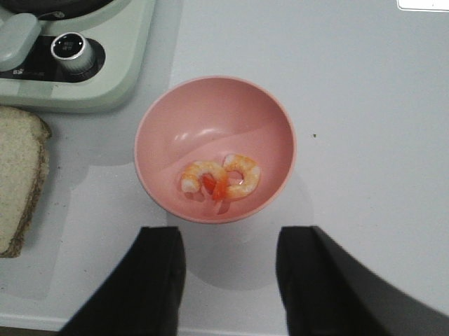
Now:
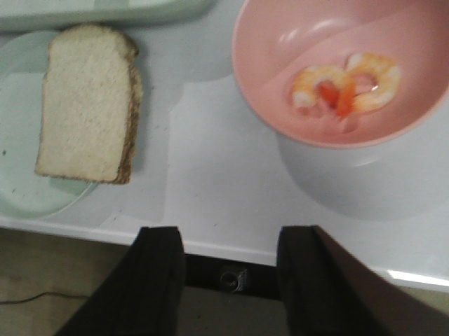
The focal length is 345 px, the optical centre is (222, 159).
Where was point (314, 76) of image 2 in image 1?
[199, 169]
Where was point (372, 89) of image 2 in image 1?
[240, 182]
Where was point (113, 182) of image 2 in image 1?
[2, 254]
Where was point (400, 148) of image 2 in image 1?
[262, 229]
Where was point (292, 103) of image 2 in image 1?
[181, 188]
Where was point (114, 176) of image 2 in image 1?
[5, 247]
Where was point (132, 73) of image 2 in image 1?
[42, 153]
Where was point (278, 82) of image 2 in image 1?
[170, 171]
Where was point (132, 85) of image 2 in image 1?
[40, 163]
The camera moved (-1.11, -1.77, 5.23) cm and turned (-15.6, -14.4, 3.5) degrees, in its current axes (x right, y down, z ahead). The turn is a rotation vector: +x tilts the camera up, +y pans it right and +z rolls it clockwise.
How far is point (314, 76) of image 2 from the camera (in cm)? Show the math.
In image 1: (199, 169)
Lens distortion: small
Without the rotation = (199, 169) rotated by (15.6, 14.4, -3.5) degrees = (285, 71)
Parallax in x = 285 − 314 = -29 px
Pixels from centre = 285 − 222 = 63 px
Depth = (focal length × move right − pixels from centre × move ahead) / parallax = (345 × (-1.11) − 63 × 5.23) / (-29) = (-382.95 − 329.49) / (-29) = -712.44 / (-29) = 24.6 cm
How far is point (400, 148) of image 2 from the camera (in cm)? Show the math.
In image 1: (262, 229)
Lens distortion: small
Without the rotation = (262, 229) rotated by (15.6, 14.4, -3.5) degrees = (355, 130)
Parallax in x = 355 − 400 = -45 px
Pixels from centre = 355 − 222 = 133 px
Depth = (focal length × move right − pixels from centre × move ahead) / parallax = (345 × (-1.11) − 133 × 5.23) / (-45) = (-382.95 − 695.59) / (-45) = -1078.54 / (-45) = 24.0 cm
